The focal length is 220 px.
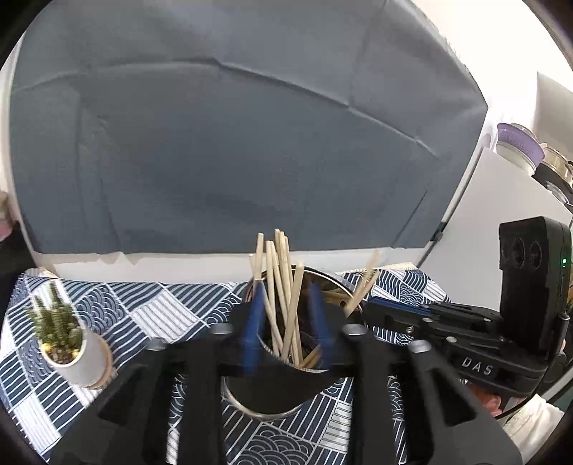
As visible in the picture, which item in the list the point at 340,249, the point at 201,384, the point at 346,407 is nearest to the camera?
the point at 201,384

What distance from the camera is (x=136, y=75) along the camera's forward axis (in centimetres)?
17.3

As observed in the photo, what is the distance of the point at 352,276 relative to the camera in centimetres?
46.7

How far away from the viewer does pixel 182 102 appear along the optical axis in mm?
224

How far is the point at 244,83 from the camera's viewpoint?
0.237m

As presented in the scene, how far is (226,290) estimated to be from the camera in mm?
344

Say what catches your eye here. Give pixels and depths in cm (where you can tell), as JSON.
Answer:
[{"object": "white pot", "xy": [68, 343]}, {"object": "metal cup", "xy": [258, 411], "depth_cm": 18.9}, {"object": "grey-blue backdrop", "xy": [251, 143], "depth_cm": 29.6}]

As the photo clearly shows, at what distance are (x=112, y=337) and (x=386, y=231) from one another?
0.644 metres

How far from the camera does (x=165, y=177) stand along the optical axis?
10.91 inches

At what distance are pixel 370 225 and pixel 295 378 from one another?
18.08 inches

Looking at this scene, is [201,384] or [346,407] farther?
[346,407]

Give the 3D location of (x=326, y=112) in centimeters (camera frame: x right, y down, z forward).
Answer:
(6.4, -18.7, 30.3)

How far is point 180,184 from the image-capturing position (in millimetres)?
293

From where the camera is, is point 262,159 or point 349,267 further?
point 349,267

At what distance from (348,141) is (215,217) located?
26.3 cm

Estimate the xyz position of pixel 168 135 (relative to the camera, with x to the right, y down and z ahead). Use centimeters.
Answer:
(-15.5, -13.0, 24.3)

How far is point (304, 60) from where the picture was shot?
0.240 metres

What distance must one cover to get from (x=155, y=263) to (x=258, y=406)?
0.999ft
